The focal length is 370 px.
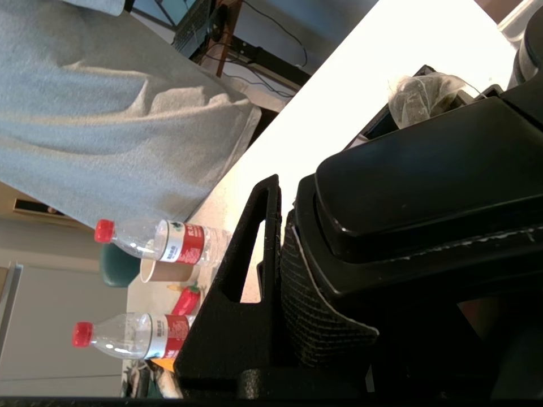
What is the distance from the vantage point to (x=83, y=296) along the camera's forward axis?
6.355ft

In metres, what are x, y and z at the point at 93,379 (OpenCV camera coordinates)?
(-0.857, 0.845, 1.758)

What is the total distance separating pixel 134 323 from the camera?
20.53 inches

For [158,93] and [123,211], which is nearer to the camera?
[158,93]

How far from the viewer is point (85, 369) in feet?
5.79

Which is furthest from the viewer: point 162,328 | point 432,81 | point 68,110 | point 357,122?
point 68,110

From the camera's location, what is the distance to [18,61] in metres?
0.55

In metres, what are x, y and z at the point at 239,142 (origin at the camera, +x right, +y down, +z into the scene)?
(-0.062, -0.120, 0.725)

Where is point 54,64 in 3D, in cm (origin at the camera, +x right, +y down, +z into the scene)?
(-33.1, -21.3, 56.7)

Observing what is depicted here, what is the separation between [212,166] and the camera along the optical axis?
0.74 m

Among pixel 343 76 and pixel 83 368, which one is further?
pixel 83 368

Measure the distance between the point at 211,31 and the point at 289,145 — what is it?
2.397 feet

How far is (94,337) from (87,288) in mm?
1676

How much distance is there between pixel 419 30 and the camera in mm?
383

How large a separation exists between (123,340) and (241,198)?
278 mm

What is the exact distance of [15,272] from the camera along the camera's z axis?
1.83 meters

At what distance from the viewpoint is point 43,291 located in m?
1.85

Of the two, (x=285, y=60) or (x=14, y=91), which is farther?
(x=285, y=60)

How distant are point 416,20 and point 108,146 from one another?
0.54m

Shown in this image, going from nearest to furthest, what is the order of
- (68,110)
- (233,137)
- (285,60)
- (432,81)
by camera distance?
(432,81)
(68,110)
(233,137)
(285,60)

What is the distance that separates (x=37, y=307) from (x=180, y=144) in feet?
5.18

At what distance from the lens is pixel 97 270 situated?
2.08m

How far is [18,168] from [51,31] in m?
0.27
